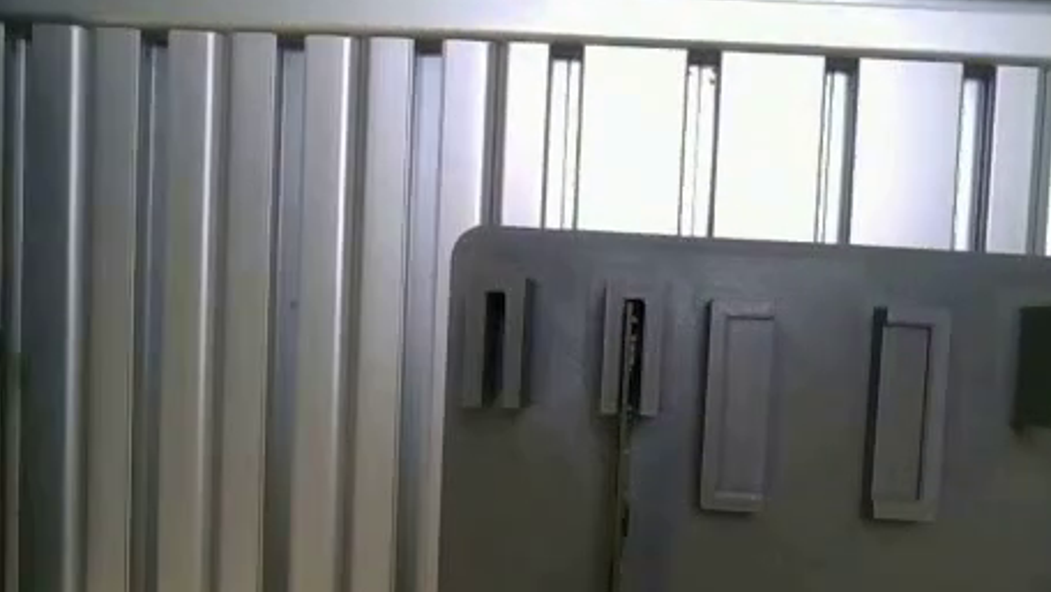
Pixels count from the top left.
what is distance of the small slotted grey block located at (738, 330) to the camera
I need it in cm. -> 24.7 centimeters.
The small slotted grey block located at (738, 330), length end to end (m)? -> 0.056 meters.
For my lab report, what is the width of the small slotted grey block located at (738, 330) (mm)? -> 18 millimeters.
